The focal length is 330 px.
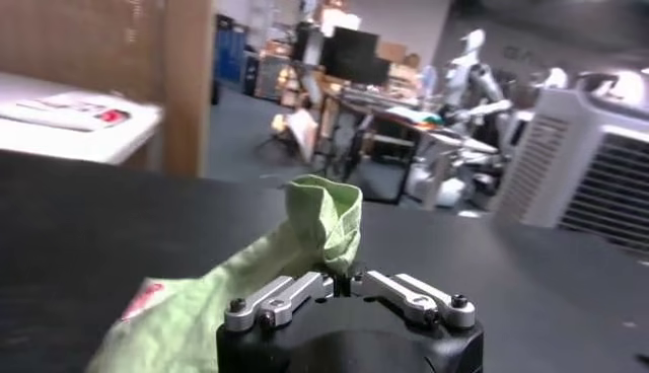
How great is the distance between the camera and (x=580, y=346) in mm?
426

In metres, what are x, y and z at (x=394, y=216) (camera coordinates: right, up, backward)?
(0.139, -0.057, -0.662)

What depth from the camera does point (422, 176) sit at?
2.960 meters

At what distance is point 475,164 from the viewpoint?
1773 mm

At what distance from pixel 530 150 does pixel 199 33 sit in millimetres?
1393

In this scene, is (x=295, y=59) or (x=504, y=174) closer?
(x=504, y=174)

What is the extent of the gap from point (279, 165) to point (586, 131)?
7.854ft

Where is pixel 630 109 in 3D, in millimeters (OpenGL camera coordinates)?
(1114, 282, -1204)

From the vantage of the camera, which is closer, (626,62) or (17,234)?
(17,234)

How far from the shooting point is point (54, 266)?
0.344m

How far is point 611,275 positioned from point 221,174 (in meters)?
2.450

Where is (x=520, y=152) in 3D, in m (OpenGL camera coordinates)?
(0.905, 0.161, -1.529)

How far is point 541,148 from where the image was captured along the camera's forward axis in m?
1.394

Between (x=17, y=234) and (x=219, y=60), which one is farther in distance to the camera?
(x=219, y=60)

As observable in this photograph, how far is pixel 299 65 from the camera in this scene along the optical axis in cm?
292.3

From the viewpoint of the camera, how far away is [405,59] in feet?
21.735

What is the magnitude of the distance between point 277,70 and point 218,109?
1777 millimetres

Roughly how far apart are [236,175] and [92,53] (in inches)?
62.07

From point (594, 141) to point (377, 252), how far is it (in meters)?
1.087

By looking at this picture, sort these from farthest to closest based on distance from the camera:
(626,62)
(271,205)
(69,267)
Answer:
(626,62) > (271,205) > (69,267)

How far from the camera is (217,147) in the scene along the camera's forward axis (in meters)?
3.235

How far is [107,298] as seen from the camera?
32.2 cm

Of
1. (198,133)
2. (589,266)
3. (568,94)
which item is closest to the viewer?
(589,266)
